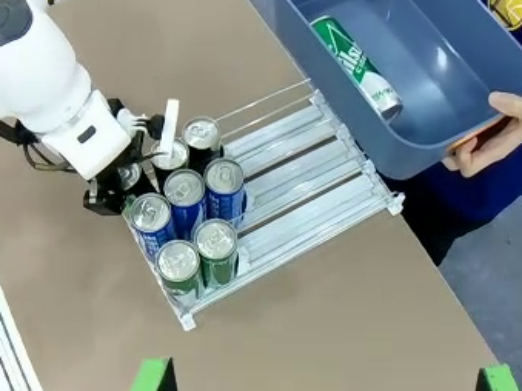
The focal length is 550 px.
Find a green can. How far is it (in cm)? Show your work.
Pixel: (216, 239)
Endpoints: (199, 257), (236, 248)
Size in pixels = √((236 - 199)² + (257 - 248)²) = 38 px
True size ≈ 4.6 cm
Distance = focal length × true size / size in pixels = 550 × 4.6 / 38 = 66.6 cm
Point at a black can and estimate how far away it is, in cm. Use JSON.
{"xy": [202, 134], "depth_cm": 72.8}
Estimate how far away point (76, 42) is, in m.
0.915
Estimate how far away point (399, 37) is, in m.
0.698
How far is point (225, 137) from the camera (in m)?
0.876
